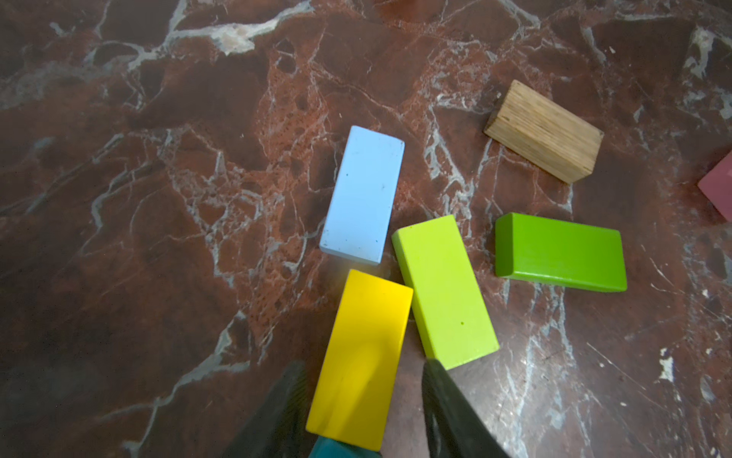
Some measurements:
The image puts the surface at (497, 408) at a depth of 0.122 meters.
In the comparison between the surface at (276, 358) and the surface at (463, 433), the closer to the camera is the surface at (463, 433).
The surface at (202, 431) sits 0.107 meters from the camera.
